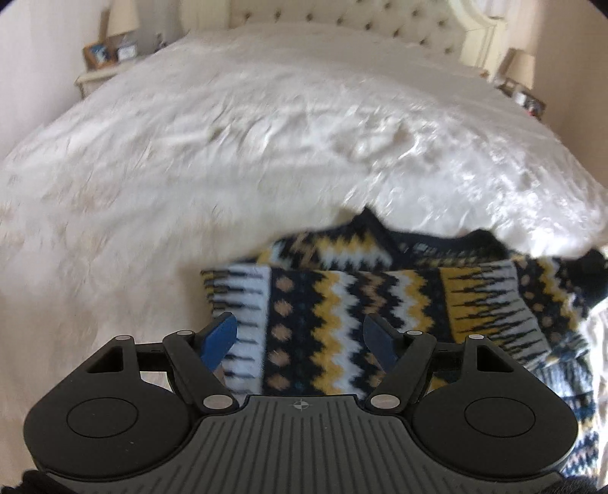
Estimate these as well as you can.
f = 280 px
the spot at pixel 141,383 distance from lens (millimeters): 62
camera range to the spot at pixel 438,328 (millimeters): 211
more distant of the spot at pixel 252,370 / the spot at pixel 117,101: spot at pixel 117,101
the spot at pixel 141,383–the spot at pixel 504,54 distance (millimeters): 2080
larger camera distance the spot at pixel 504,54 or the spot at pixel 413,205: spot at pixel 504,54
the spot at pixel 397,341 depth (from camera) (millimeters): 101
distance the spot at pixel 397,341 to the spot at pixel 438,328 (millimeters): 138
